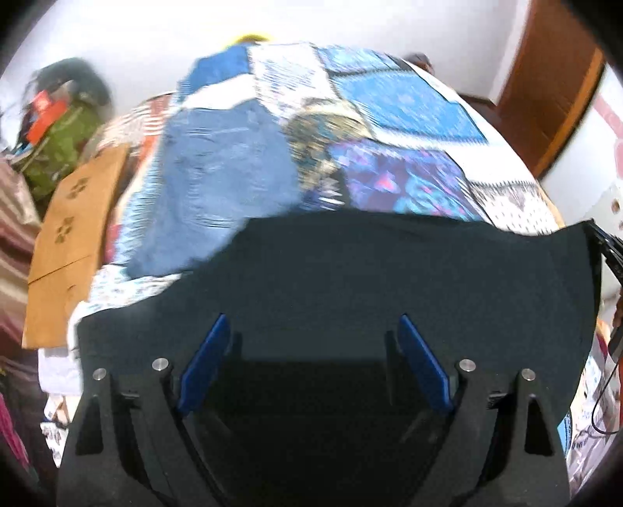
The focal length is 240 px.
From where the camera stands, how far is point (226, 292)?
162 millimetres

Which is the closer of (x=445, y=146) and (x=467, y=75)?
(x=445, y=146)

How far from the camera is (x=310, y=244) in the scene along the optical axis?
0.166 meters

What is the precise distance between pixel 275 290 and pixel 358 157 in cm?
16.9

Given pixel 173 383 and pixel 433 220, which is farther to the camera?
pixel 433 220

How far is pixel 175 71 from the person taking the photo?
87.6 cm

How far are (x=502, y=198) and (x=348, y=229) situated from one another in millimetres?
294

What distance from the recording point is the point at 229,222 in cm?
27.2

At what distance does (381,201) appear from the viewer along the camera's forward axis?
21.2cm

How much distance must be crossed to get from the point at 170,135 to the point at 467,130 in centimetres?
57.0

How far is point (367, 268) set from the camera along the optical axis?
15.3cm

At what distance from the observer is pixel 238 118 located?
0.356 metres

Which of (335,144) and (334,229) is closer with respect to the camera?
(334,229)

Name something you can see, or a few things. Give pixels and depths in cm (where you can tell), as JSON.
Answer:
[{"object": "black pants", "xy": [351, 269], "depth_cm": 15.3}, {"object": "green bag", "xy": [58, 156]}, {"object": "patchwork quilt", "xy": [389, 117], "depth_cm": 32.8}, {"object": "brown cardboard sheet", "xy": [74, 242]}]

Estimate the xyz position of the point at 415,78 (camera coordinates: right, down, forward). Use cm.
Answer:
(24.2, -40.7, 41.6)

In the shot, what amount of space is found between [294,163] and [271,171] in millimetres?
30

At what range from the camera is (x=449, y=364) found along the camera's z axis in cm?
6.5

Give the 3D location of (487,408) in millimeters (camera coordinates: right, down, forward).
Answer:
(50, 45, 44)
